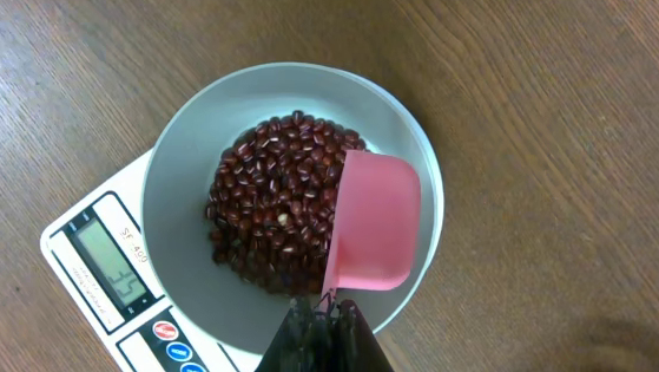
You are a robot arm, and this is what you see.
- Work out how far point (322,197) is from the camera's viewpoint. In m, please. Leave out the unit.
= 0.189
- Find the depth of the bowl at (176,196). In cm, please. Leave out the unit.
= 16.9
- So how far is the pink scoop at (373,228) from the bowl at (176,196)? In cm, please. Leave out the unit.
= 9.8
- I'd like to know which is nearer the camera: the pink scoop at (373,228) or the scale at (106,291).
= pink scoop
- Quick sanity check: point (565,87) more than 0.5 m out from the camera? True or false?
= false
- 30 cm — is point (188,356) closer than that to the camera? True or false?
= true
